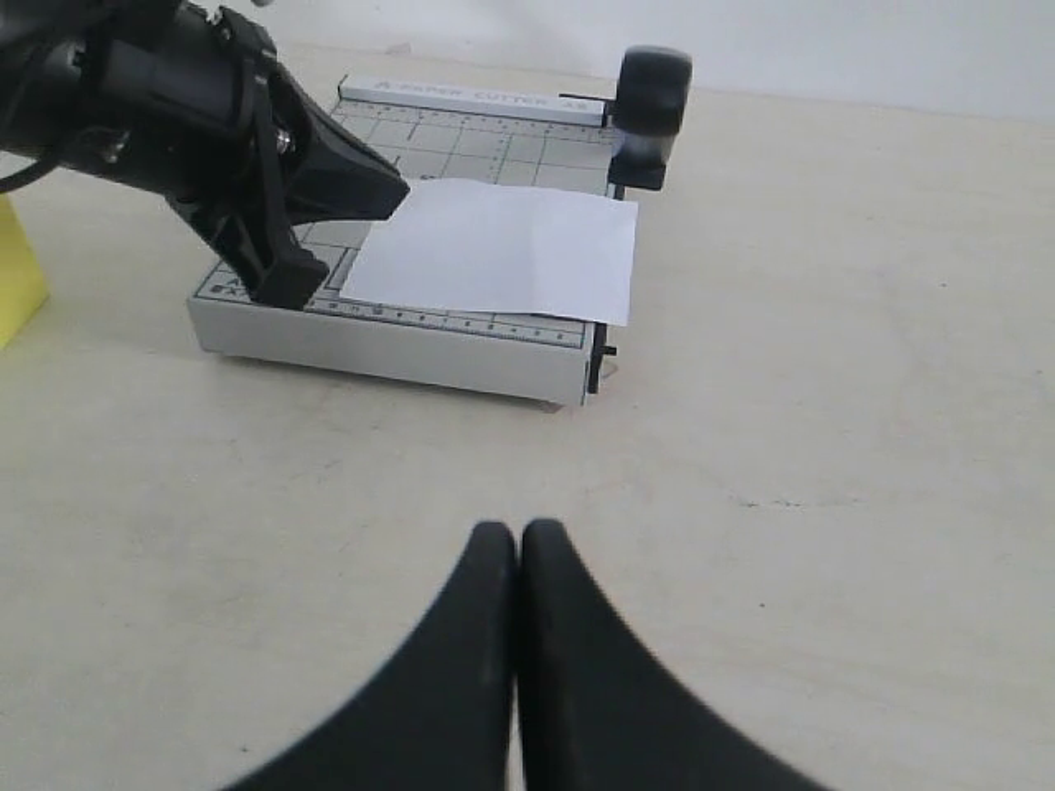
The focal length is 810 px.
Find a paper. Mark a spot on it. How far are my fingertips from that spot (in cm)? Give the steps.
Where the fingertips would meet: at (519, 582), depth ≈ 12.1 cm
Paper: at (503, 248), depth ≈ 38.9 cm
Forward = object depth − fingertip depth = 38.9 − 12.1 = 26.8 cm
Right of the fingertips ≈ -0.8 cm
Down from the fingertips ≈ -8.3 cm
Total distance = √(forward² + right² + down²) = √(26.8² + (-0.8)² + (-8.3)²) = 28.1 cm
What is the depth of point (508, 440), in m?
0.35
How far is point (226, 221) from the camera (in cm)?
29.0
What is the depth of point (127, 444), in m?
0.34
